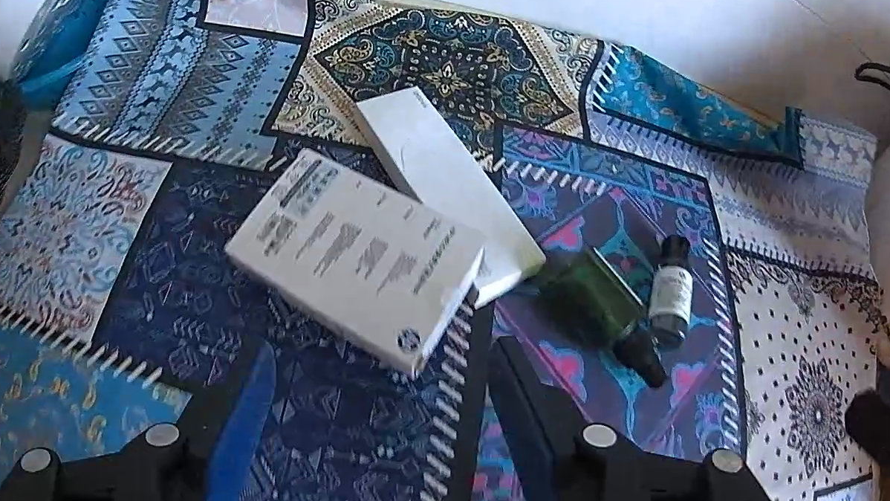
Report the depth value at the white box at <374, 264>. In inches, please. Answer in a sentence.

The picture puts the white box at <374, 264> at a depth of 8.3 inches.

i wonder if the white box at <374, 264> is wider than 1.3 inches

Yes

